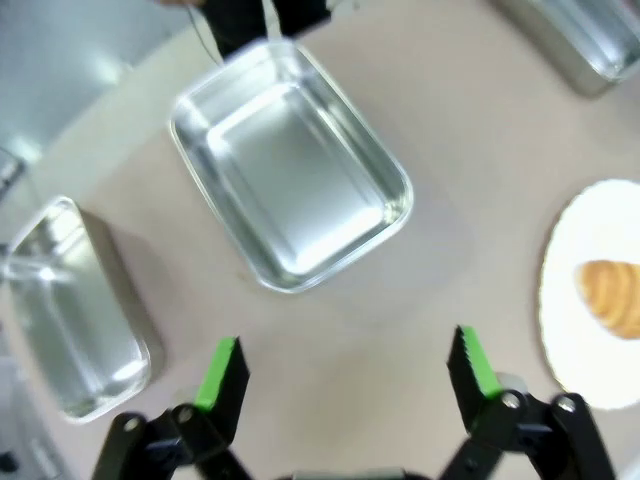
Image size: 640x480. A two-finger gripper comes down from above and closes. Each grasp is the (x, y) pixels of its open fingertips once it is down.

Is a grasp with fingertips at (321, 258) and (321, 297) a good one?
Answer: Yes

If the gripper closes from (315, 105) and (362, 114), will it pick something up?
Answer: No

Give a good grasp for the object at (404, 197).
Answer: [[326, 129], [366, 109]]

